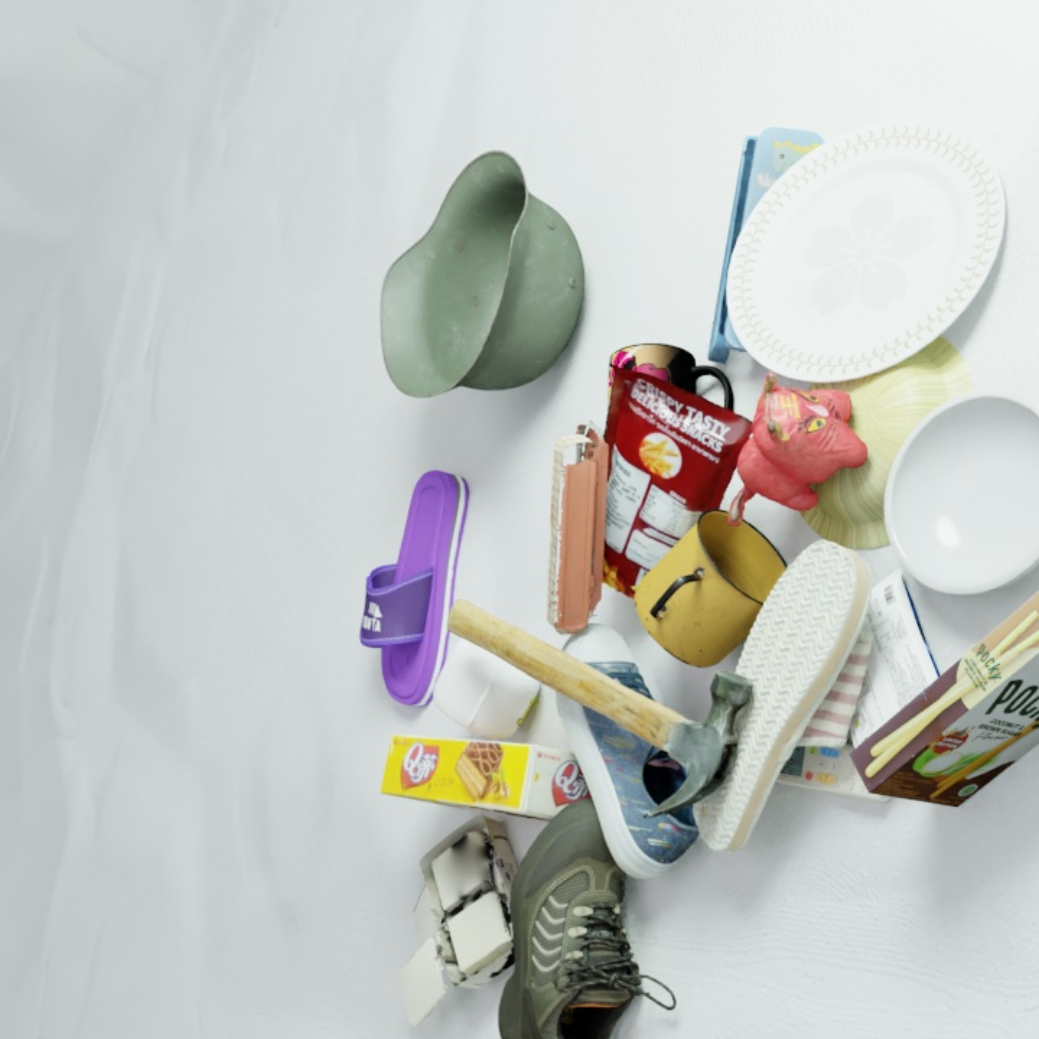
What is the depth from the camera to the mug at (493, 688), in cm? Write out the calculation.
Edges: (440, 673), (524, 719)
Actual size across the line of sight ≈ 9.4 cm
Size in pixels = √((524 − 440)² + (719 − 673)²) = 96 px
Focal length ≈ 1320 px
Distance = focal length × actual size / size in pixels = 1320 × 9.4 / 96 = 129.2 cm
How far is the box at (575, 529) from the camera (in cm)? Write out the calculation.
Edges: (583, 423), (572, 634)
Actual size across the line of sight ≈ 18.5 cm
Size in pixels = √((583 − 572)² + (634 − 423)²) = 211 px
Distance = focal length × actual size / size in pixels = 1320 × 18.5 / 211 = 115.7 cm
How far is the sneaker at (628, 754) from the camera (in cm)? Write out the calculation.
Edges: (580, 632), (664, 873)
Actual size across the line of sight ≈ 22.0 cm
Size in pixels = √((664 − 580)² + (873 − 632)²) = 255 px
Distance = focal length × actual size / size in pixels = 1320 × 22.0 / 255 = 113.9 cm
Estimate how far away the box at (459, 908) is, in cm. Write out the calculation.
Edges: (500, 820), (411, 1025)
Actual size across the line of sight ≈ 21.8 cm
Size in pixels = √((500 − 411)² + (1025 − 820)²) = 223 px
Distance = focal length × actual size / size in pixels = 1320 × 21.8 / 223 = 129.0 cm
